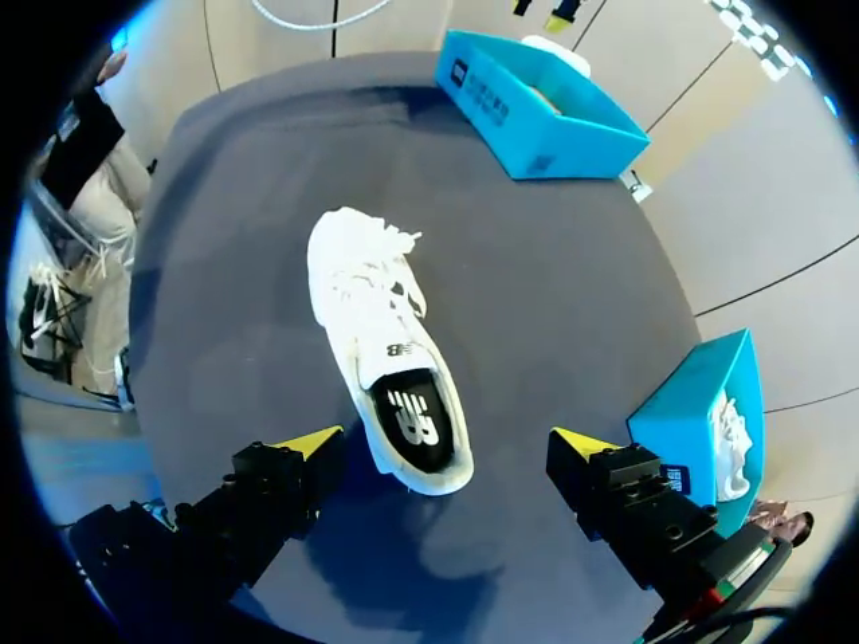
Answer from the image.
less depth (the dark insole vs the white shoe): white shoe
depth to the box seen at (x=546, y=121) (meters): 0.284
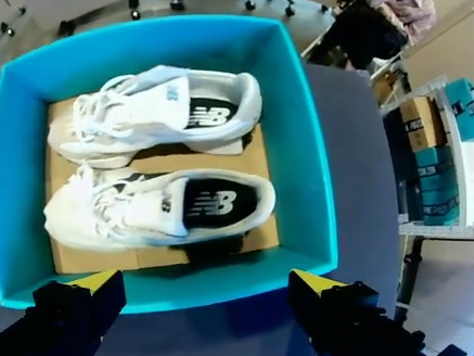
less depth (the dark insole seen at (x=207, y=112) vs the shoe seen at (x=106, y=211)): shoe
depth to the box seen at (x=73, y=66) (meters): 0.238
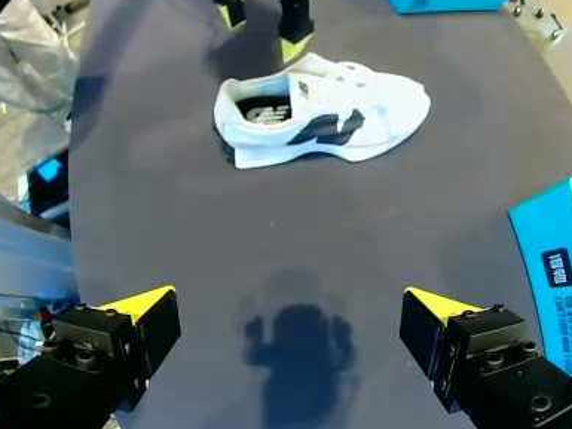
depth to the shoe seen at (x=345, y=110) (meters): 0.352
